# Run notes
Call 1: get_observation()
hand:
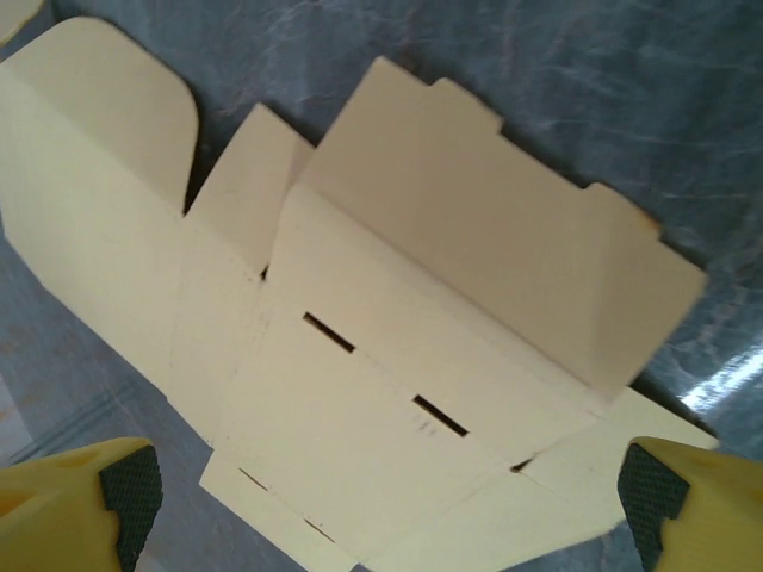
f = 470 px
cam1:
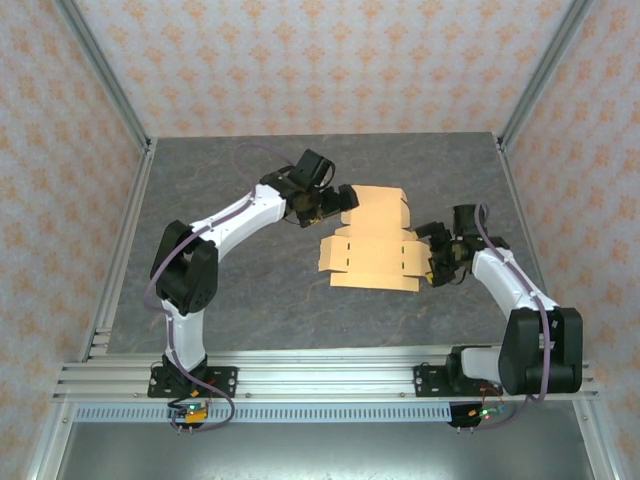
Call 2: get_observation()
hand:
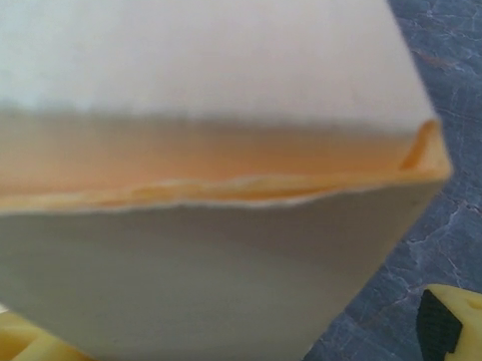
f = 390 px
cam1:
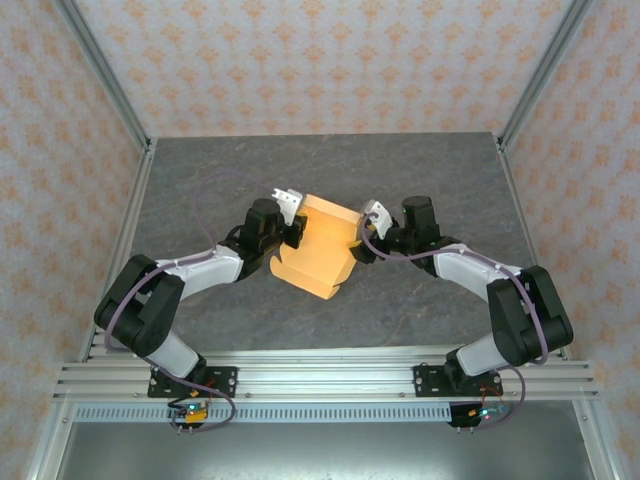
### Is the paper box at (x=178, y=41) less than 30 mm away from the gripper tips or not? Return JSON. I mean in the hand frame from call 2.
{"result": false}

